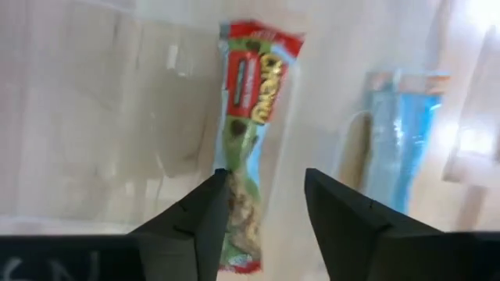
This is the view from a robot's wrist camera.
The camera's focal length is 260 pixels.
the red-and-green granola bar near (251,117) less than 0.02m from the end effector fingertips
Return a boolean.
Answer:
False
